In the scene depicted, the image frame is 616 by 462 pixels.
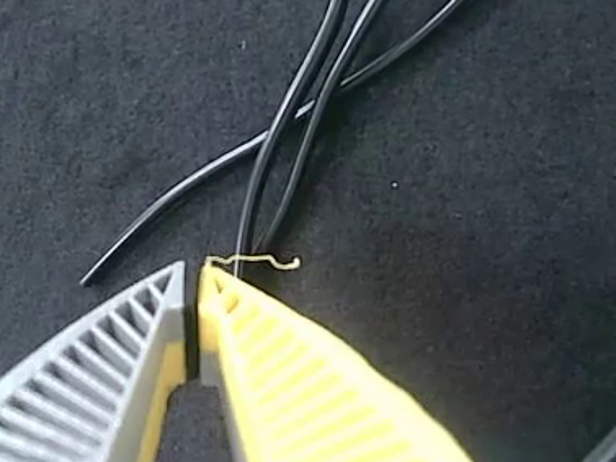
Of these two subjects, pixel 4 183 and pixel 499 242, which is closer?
pixel 499 242

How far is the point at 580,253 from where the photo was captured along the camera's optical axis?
15.2 cm

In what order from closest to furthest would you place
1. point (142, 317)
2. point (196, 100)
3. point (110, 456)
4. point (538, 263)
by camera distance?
point (110, 456), point (142, 317), point (538, 263), point (196, 100)

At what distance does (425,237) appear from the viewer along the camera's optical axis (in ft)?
0.528

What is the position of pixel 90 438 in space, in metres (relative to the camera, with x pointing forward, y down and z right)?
(0.090, 0.025, -0.026)

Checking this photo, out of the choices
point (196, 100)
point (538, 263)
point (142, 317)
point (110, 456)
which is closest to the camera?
point (110, 456)

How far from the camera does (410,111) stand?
0.547 feet

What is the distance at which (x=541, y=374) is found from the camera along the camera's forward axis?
15.1cm

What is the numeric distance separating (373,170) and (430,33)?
0.110 ft

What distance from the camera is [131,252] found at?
180mm

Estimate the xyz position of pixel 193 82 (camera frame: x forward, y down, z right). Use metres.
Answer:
(0.184, -0.038, -0.029)

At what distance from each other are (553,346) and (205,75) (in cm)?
10.0

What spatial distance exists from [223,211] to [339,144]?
0.032 metres

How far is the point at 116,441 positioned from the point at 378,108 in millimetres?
102

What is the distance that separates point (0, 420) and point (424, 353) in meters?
0.089

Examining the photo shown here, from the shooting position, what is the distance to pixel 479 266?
0.515ft

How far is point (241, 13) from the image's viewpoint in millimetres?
184

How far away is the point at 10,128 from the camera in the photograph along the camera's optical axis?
0.650 feet

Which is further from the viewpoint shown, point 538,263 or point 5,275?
point 5,275

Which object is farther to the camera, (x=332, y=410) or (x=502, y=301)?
(x=502, y=301)

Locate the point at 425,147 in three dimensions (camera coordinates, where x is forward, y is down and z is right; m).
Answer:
(0.164, -0.018, 0.025)

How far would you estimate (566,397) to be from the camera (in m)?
0.149

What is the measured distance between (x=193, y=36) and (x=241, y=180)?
0.042 meters
